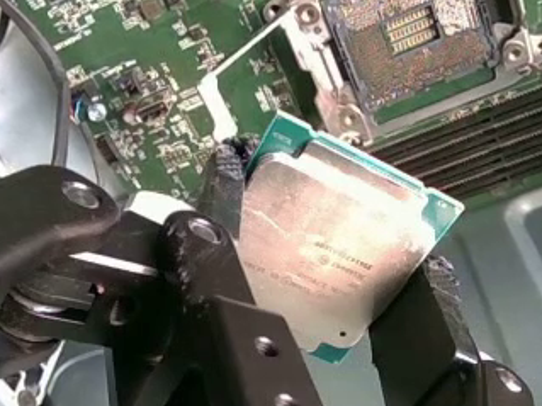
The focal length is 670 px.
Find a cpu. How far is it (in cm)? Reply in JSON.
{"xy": [333, 253], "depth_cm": 14.4}
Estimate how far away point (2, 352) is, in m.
0.107
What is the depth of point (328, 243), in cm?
14.3
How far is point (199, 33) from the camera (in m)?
0.270
